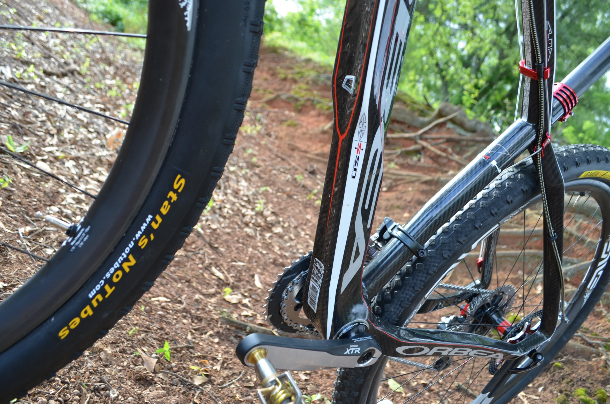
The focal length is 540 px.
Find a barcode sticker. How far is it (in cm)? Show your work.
Location: (315, 284)
Endpoints: (313, 312), (318, 259)
Size in pixels = sqrt((318 - 313)^2 + (312 - 259)^2) = 53 px
Actual size ≈ 7.3 cm
Depth = focal length * actual size / size in pixels = 540 * 7.3 / 53 = 74.4 cm
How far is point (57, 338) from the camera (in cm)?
61.8
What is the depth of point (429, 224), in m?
0.780
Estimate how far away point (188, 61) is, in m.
0.593
